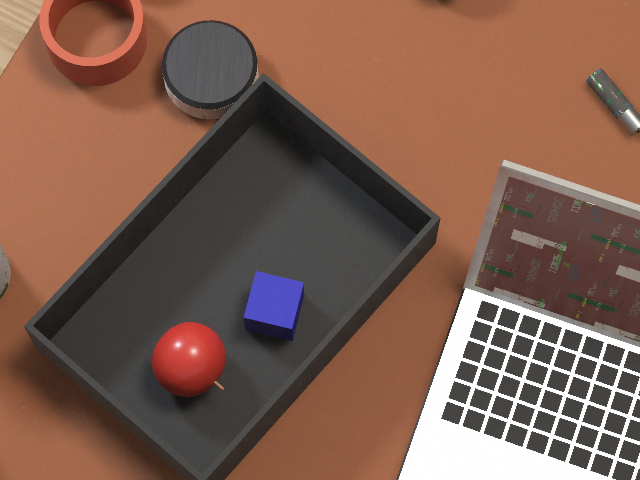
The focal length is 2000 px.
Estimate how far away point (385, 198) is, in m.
1.739
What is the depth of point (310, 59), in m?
1.809
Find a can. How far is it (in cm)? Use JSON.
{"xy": [208, 68], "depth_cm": 176.9}
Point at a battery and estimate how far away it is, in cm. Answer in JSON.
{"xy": [615, 101], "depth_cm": 177.9}
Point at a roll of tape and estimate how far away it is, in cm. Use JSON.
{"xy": [96, 66], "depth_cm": 175.7}
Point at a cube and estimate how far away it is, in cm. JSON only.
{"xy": [274, 306], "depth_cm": 169.4}
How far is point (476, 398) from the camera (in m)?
1.704
